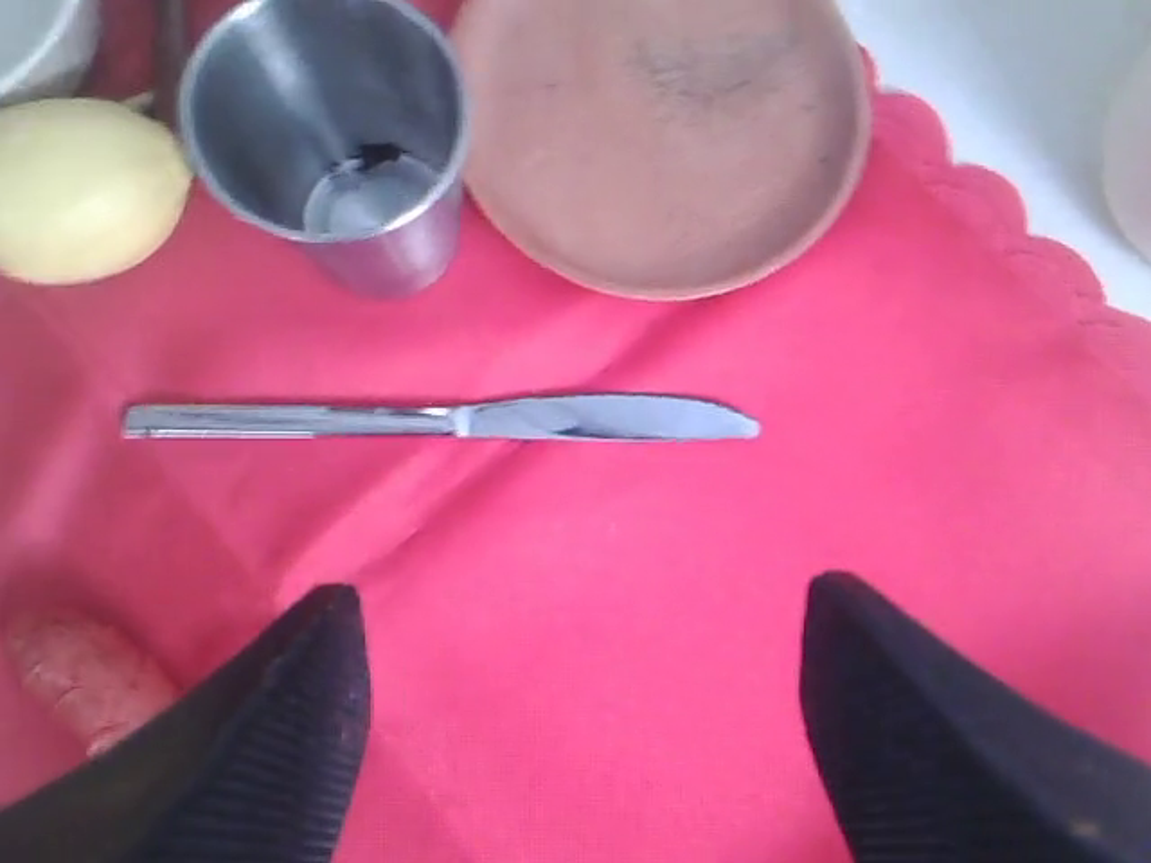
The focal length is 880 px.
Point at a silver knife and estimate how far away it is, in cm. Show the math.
Position in the image: (439, 423)
Opposite edges: (123, 416), (749, 416)
Apparent size = 749 - 123 = 626 px
True size ≈ 21.3 cm
Distance = focal length * true size / apparent size = 880 * 21.3 / 626 = 29.9 cm
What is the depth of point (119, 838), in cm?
6.5
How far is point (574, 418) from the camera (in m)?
0.307
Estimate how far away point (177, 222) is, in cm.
30.1
